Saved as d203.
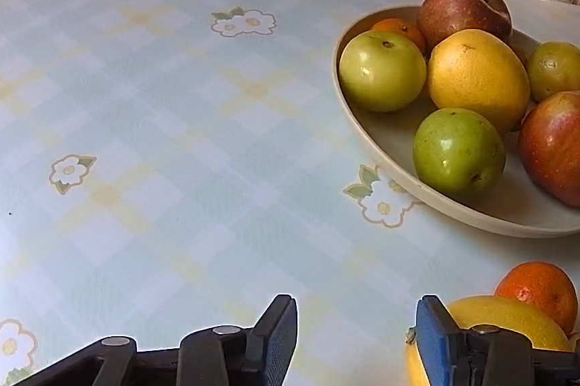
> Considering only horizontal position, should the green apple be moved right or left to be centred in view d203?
left
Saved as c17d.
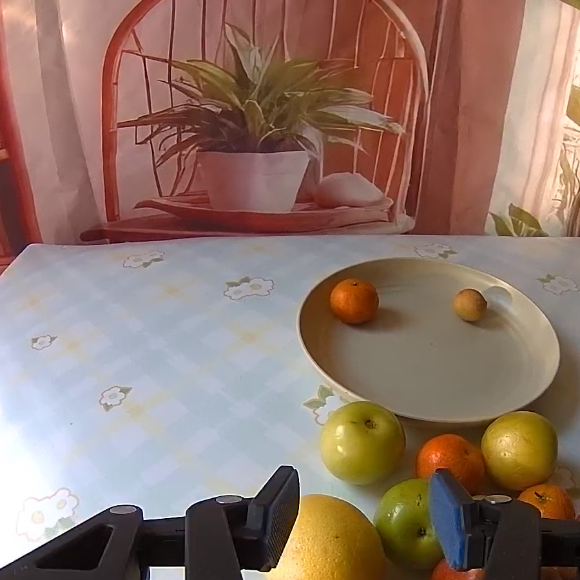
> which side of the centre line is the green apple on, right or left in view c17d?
right
